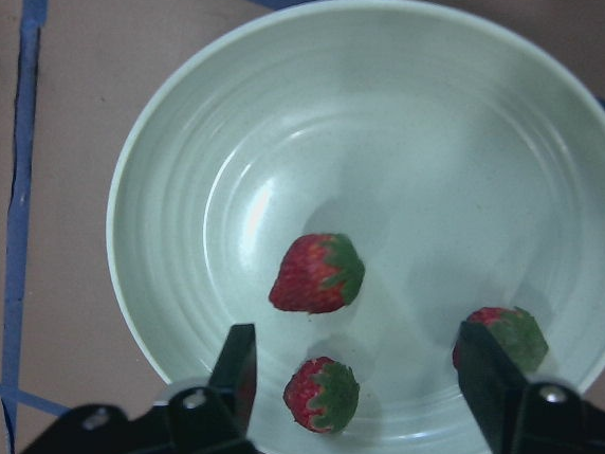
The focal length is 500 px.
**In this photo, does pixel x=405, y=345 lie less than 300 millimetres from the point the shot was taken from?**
yes

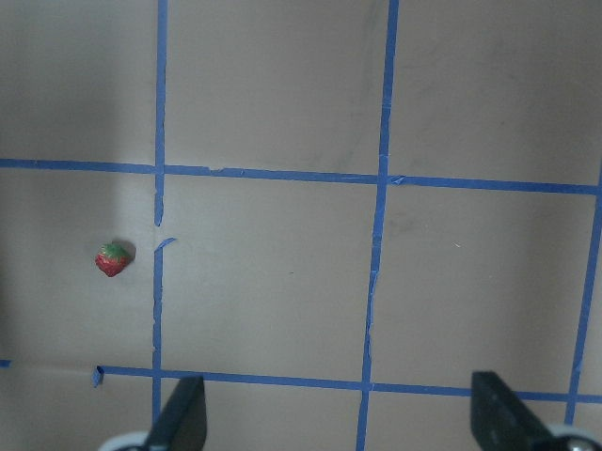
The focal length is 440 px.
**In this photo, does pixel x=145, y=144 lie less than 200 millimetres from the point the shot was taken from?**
no

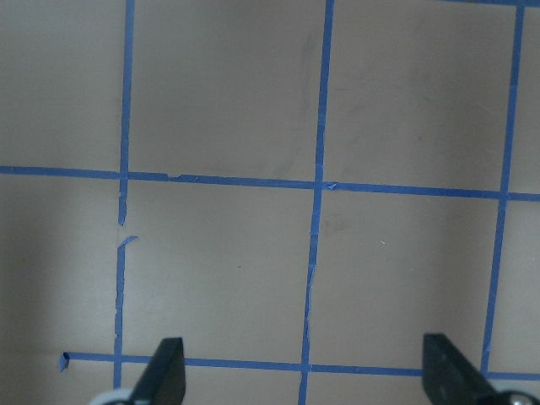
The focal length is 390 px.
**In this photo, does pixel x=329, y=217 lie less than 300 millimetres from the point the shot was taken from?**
no

